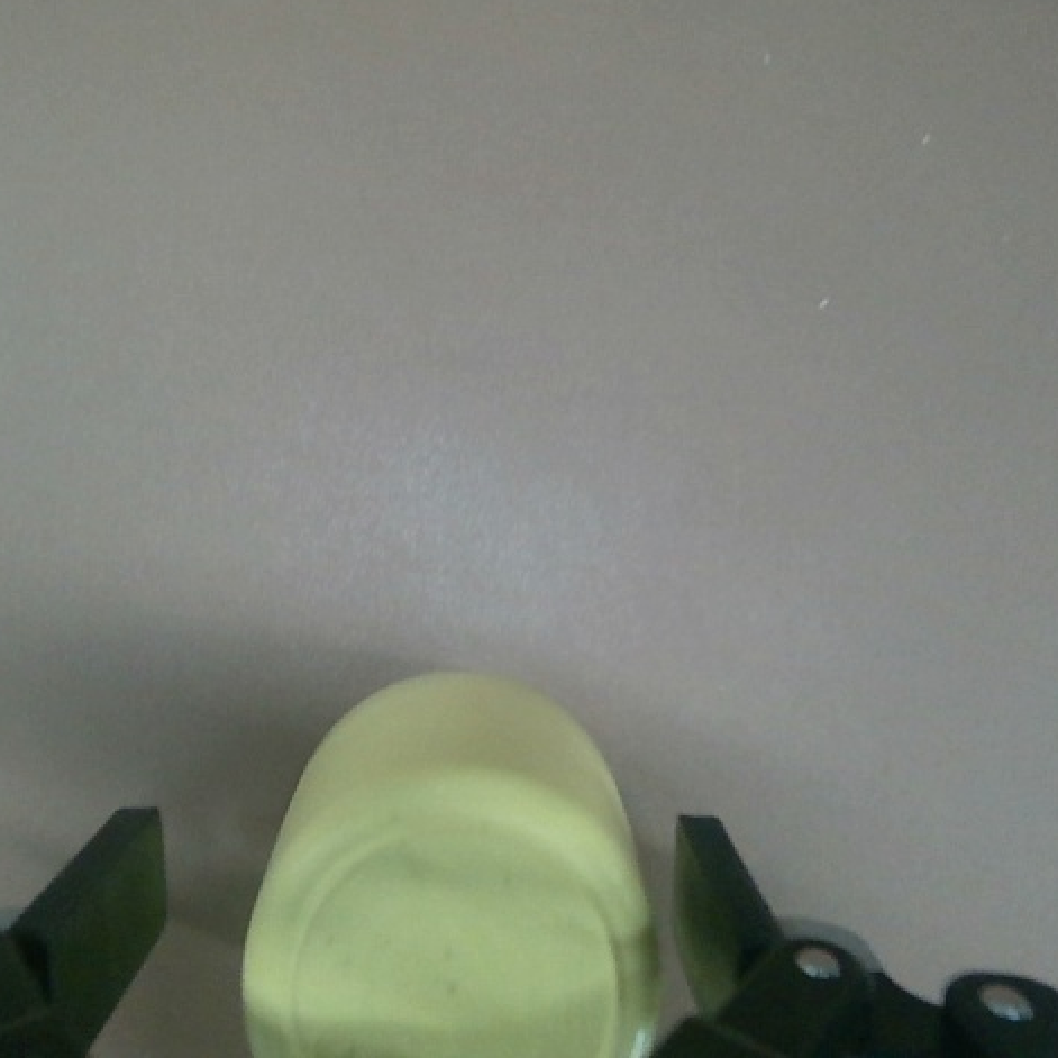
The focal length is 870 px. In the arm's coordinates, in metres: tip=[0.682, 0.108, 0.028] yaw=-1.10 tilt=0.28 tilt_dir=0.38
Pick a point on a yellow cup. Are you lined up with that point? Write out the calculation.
Yellow cup: at (452, 868)
Going straight down, the gripper lands at: (427, 838)
Offset right in the image ≈ 0.005 m
Offset up in the image ≈ 0.007 m (measured parallel to the ground, though from here the point appears below the landing spot)
Image right, in the arm's axes = (cos(yaw), sin(yaw)) = (cos(-1.10), sin(-1.10)) = (0.454, -0.891)
Image up, in the arm's axes = (-sin(yaw), cos(yaw)) = (0.891, 0.454)
Move = offset right × image right + offset up × image up = 0.005 × (0.454, -0.891) + 0.007 × (0.891, 0.454) = (0.009, -0.001) m
Target = tip + move = (0.682, 0.108) + (0.009, -0.001) = (0.691, 0.107) m
Distance to move = √(0.009² + (-0.001)²) = 0.009 m
Lined up (within 0.02 m)? 0.009 < 0.02, so yes
